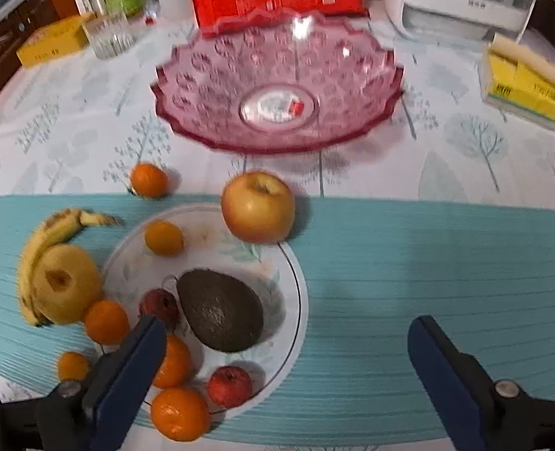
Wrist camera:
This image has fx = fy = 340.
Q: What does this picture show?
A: A gripper reaches over a table with a teal and leaf-patterned covering, where assorted fruit lies on and around a round plate near an empty pink glass bowl.
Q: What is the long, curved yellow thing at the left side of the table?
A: A banana
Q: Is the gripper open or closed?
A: The gripper is open, with its two fingers spread wide apart.
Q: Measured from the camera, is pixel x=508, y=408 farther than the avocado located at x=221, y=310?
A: Nope.
